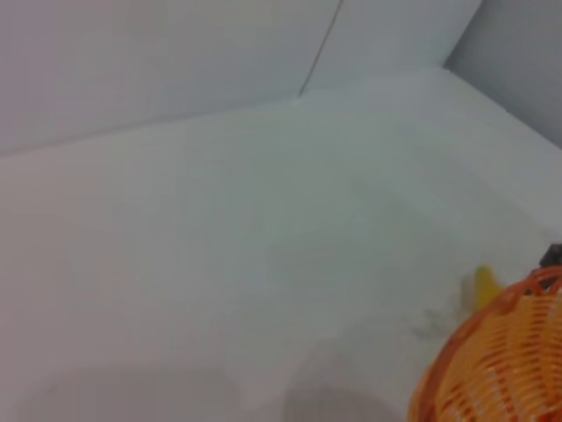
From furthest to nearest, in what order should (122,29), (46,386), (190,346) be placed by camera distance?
(122,29)
(190,346)
(46,386)

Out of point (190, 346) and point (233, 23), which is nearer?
point (190, 346)

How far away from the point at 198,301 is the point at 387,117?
38.2cm

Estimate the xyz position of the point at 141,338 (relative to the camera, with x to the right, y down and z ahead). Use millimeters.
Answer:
(-74, 70, 300)

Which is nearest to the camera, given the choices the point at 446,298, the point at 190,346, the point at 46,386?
the point at 46,386

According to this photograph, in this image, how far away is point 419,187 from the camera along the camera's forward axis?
53.5 centimetres

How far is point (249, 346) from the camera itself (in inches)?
12.70

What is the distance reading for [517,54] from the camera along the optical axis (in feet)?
2.524

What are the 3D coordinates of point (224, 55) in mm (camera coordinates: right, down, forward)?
(-42, -132, 450)

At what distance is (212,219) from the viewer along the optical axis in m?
0.392

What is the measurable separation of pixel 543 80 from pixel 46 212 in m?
0.695

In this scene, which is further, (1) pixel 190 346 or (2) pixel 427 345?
(2) pixel 427 345

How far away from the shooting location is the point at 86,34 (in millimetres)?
342

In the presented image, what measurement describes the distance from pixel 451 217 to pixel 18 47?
390 mm

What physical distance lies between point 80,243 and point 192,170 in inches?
4.70

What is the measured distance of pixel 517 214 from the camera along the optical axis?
0.567m

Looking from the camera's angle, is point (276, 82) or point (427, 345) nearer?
point (427, 345)

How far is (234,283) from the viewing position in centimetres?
35.4

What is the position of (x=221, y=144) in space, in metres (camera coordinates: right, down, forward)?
(-0.046, -0.060, 0.465)

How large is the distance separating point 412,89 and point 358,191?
289 mm

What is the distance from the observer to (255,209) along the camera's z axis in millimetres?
417

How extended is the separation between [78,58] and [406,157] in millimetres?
348

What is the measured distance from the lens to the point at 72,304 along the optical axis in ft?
0.983
